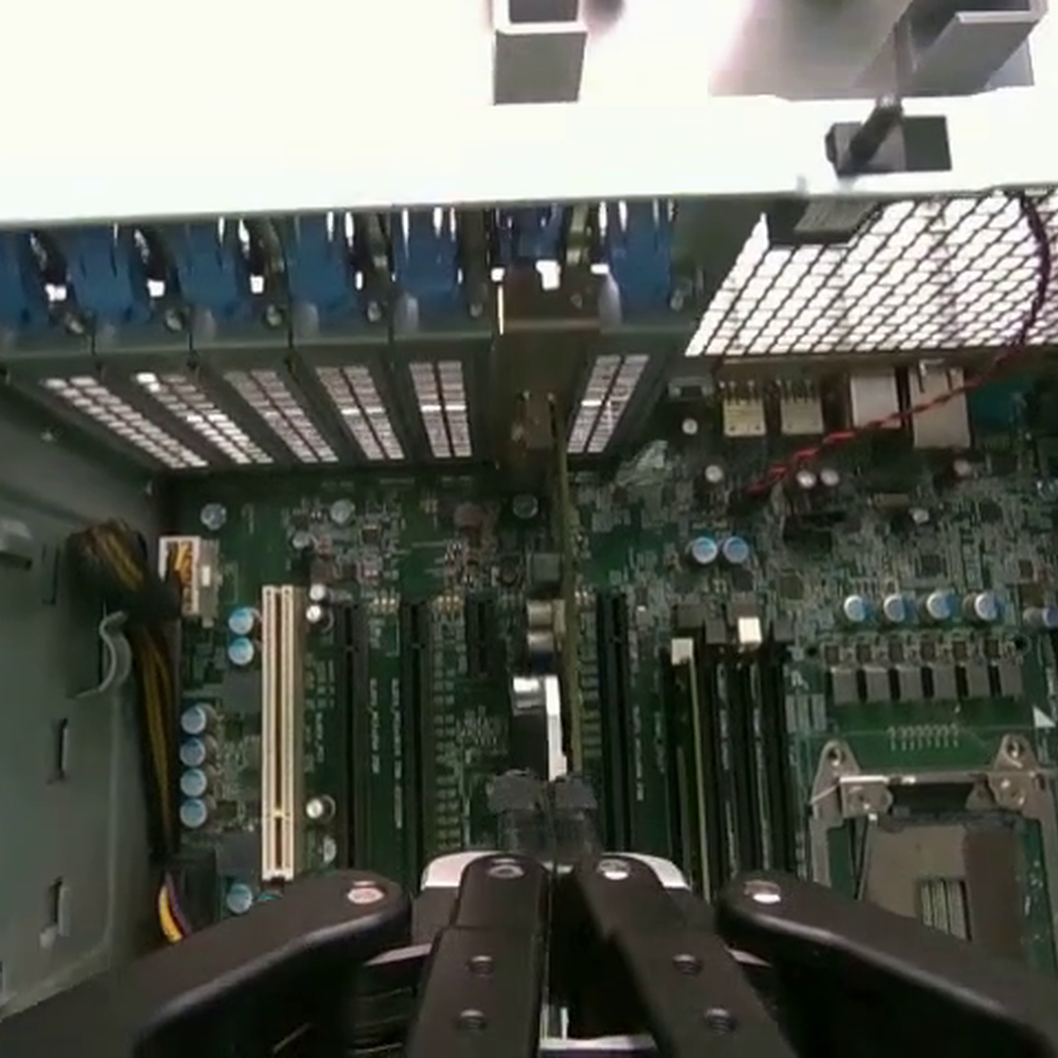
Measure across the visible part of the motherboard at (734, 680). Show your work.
Real size ≈ 27.3 cm
Opposite edges: (186, 689), (1057, 675)
Size in the image = √((1057 - 186)² + (689 - 675)²) = 871 px
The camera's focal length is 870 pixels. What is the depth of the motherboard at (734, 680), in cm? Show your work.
Distance from the camera = focal length × real size / size in the image = 870 × 27.3 / 871 = 27.3 cm
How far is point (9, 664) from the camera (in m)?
0.19
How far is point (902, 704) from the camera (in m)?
0.27
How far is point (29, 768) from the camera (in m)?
0.20
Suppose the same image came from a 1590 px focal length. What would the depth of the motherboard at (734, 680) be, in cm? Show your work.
Distance from the camera = focal length × real size / size in the image = 1590 × 27.3 / 871 = 49.8 cm
